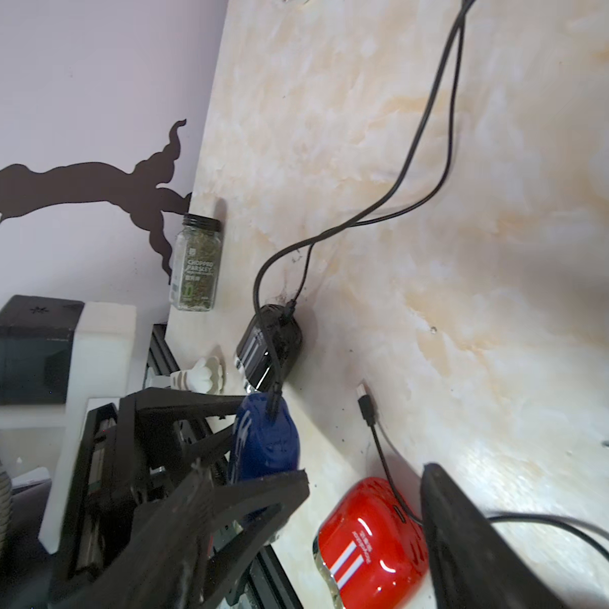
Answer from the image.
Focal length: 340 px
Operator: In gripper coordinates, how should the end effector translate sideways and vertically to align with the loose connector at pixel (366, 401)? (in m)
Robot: Right: 0.031 m; down: 0.071 m
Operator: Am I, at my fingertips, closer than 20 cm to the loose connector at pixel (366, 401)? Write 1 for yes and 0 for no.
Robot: 1
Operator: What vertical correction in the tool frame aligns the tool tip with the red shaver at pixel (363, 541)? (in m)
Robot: Down: 0.105 m
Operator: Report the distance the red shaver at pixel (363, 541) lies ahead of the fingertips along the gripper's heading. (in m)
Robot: 0.046 m
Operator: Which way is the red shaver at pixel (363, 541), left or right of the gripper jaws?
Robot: Right
